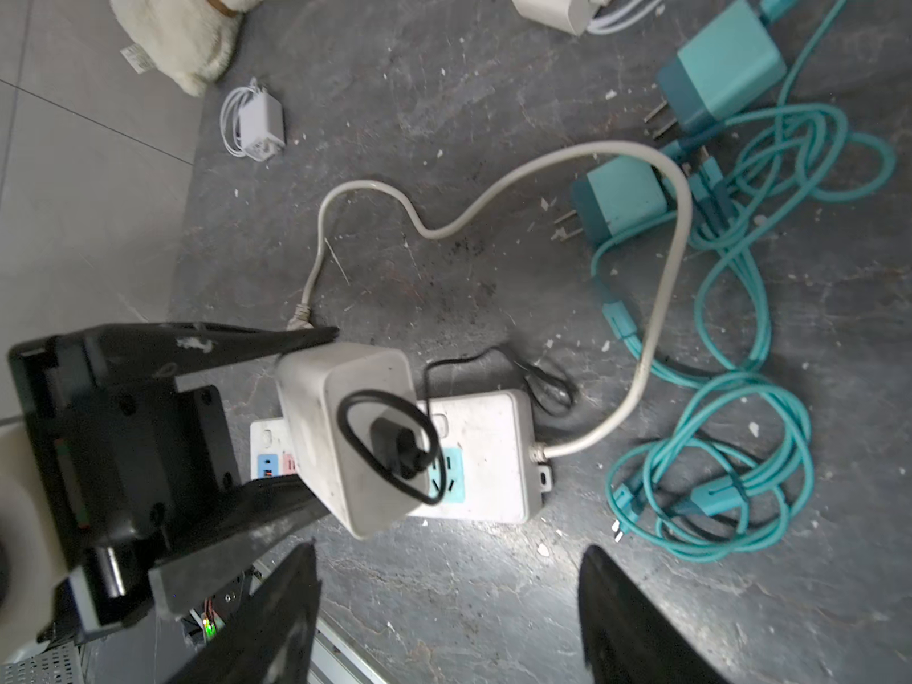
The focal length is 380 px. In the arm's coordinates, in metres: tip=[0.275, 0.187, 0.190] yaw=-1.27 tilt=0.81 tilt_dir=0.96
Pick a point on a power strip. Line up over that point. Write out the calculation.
Power strip: pixel (489, 457)
Going straight down, the gripper lands at: (597, 460)
Gap right in the image ≈ -0.060 m
Gap up in the image ≈ 0.001 m
Image right, in the arm's axes = (cos(yaw), sin(yaw)) = (cos(-1.27), sin(-1.27)) = (0.296, -0.955)
Image up, in the arm's axes = (-sin(yaw), cos(yaw)) = (0.955, 0.296)
Move = gap right × image right + gap up × image up = -0.060 × (0.296, -0.955) + 0.001 × (0.955, 0.296) = (-0.017, 0.058) m
New position = tip + move = (0.275, 0.187) + (-0.017, 0.058) = (0.258, 0.245) m
Length of the move = √((-0.017)² + 0.058²) = 0.060 m
Lined up before the move (within 0.02 m)? 0.060 ≥ 0.02, so no
